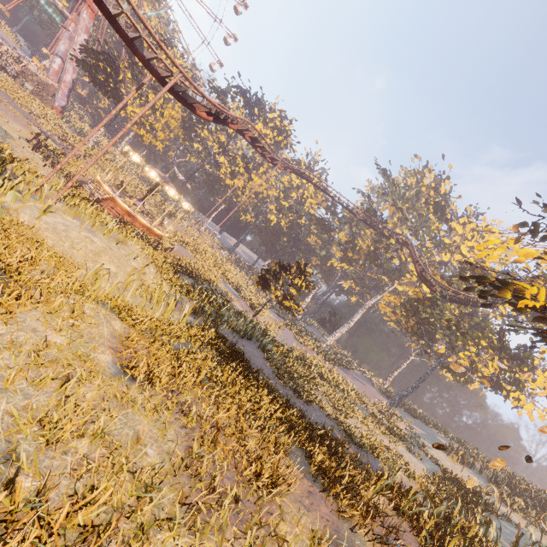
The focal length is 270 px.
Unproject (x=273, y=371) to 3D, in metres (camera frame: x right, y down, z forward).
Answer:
(-0.02, 4.89, 13.68)

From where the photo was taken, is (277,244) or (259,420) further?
(277,244)

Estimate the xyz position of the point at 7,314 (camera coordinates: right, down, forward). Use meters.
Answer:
(-5.14, 0.80, 5.28)

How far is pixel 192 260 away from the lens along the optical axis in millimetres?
30281

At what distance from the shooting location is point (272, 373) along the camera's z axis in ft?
43.5

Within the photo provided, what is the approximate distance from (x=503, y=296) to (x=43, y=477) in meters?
9.70

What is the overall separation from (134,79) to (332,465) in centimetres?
5129

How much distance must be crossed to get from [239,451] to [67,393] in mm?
3656

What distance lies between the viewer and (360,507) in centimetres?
649

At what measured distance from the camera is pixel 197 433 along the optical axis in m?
5.36

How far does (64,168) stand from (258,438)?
28.1m

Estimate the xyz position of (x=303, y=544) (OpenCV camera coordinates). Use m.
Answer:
(0.53, 4.72, 4.76)

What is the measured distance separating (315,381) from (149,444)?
14.1m

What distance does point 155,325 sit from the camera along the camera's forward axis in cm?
928

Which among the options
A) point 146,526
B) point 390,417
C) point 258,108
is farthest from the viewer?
point 258,108

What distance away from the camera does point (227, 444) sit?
5730 mm

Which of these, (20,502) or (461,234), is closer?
(20,502)

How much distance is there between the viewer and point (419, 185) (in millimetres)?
51844

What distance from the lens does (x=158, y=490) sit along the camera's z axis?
3.90m

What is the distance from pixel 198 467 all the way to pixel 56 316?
454cm

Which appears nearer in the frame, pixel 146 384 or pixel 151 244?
pixel 146 384

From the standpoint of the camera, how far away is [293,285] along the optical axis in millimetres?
25438

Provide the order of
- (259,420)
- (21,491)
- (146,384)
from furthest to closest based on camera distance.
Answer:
1. (259,420)
2. (146,384)
3. (21,491)
